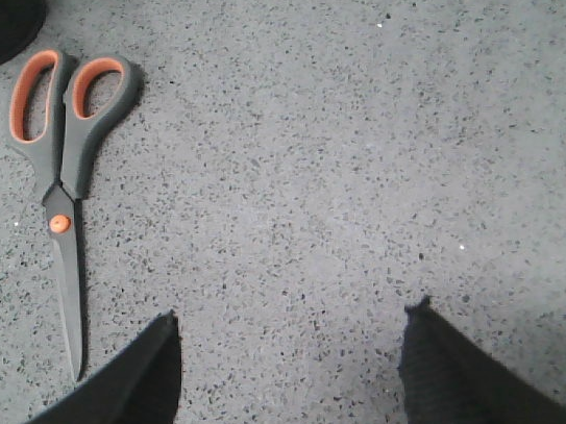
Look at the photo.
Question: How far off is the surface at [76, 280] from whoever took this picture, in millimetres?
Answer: 262mm

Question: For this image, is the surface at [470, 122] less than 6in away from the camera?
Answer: Nope

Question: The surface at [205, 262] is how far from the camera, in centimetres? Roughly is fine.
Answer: 26cm

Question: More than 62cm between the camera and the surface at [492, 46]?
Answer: Nope

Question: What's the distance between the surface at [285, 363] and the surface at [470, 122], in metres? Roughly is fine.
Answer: 0.15m

